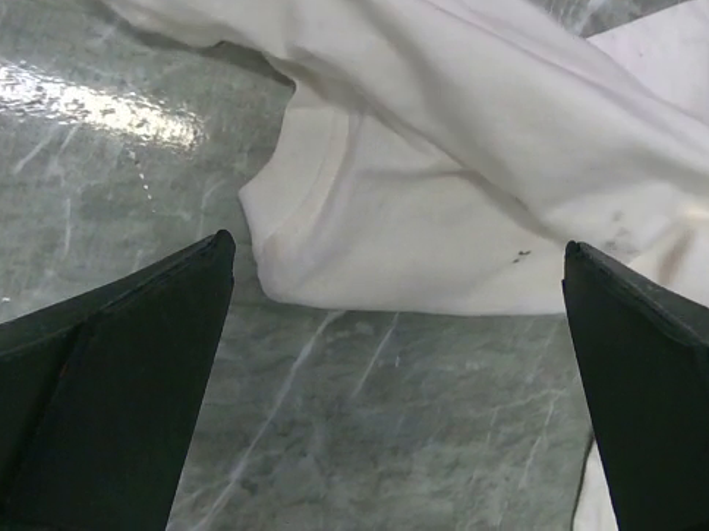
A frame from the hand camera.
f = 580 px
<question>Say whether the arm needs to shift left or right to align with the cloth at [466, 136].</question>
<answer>right</answer>
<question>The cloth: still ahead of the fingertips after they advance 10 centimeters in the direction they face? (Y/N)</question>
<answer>N</answer>
